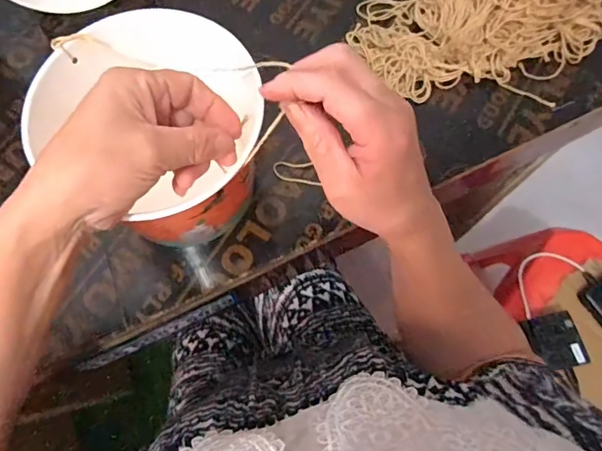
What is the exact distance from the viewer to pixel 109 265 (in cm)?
40.5

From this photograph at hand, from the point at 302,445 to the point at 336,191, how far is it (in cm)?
14.9

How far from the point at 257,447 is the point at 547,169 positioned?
5.320 ft

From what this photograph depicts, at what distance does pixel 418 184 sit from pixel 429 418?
0.14m

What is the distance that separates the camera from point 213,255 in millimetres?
414

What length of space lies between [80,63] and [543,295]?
733 millimetres

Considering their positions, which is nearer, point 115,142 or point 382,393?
point 115,142

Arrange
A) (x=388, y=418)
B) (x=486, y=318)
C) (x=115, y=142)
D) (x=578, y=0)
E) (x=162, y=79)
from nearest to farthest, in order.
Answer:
(x=115, y=142) < (x=162, y=79) < (x=388, y=418) < (x=486, y=318) < (x=578, y=0)

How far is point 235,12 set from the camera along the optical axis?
0.49 m

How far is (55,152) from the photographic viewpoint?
22.0 cm

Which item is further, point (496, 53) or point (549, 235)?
point (549, 235)

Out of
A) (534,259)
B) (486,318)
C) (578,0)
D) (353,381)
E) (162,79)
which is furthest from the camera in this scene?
(534,259)

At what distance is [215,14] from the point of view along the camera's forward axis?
48.8 centimetres

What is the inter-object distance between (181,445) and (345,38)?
412 mm

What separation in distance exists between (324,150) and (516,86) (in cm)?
30.2

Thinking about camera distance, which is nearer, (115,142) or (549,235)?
(115,142)

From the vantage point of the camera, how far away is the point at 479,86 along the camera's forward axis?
1.540ft

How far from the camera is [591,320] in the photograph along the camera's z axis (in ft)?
2.40

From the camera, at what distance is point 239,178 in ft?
1.36

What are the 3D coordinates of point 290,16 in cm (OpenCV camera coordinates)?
(-1.2, -23.2, 49.7)

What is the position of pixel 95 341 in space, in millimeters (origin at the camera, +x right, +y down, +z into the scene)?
(-178, 100, 390)

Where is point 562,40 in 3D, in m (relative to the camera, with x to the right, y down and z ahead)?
(0.261, -0.186, 0.463)

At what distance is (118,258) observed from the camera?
1.334ft
